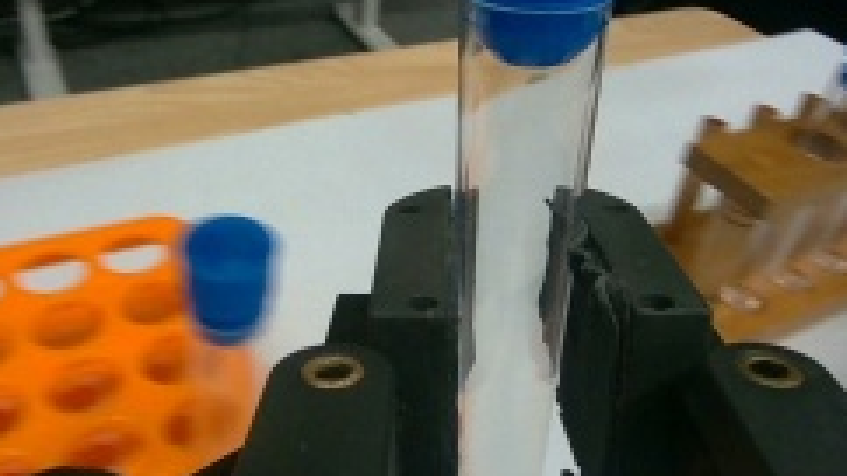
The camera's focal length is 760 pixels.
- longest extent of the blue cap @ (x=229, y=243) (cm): 2.2
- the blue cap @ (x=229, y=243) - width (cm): 1.2
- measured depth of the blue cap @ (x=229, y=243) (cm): 12.8
